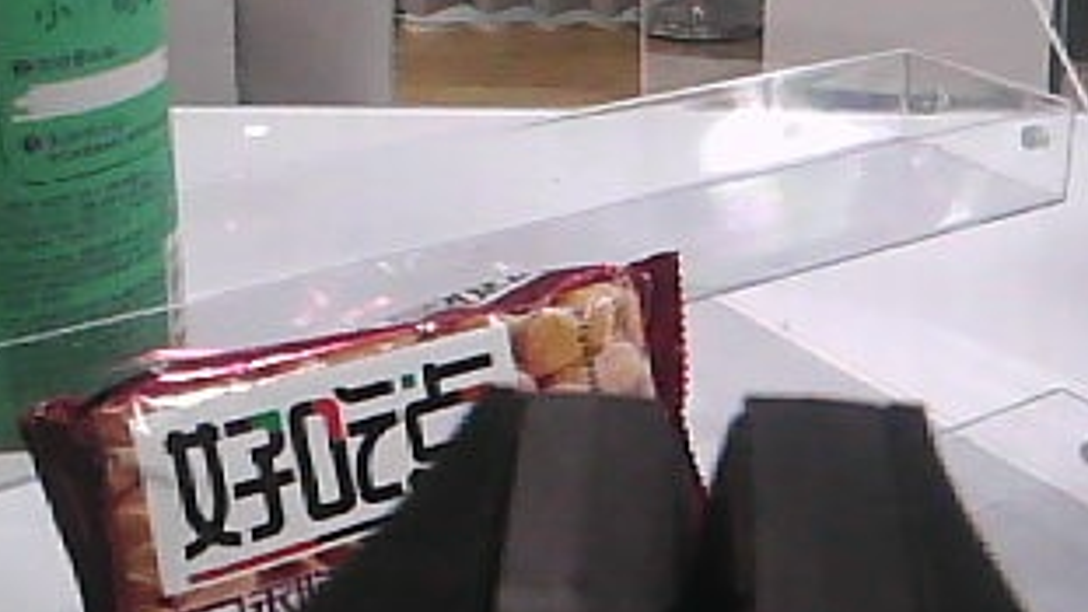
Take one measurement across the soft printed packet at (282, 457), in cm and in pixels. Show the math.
Real span ≈ 13.0 cm
Edge pixels: (75, 574), (625, 266)
Span in the image = √((625 - 75)² + (574 - 266)²) = 630 px
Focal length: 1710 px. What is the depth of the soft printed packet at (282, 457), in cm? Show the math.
Distance from the camera = focal length · real span / span in the image = 1710 · 13.0 / 630 = 35.3 cm
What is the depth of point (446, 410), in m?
0.356
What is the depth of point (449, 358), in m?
0.357
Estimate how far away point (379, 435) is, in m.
0.347
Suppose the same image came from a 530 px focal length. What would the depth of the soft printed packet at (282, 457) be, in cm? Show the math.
Distance from the camera = focal length · real span / span in the image = 530 · 13.0 / 630 = 10.9 cm
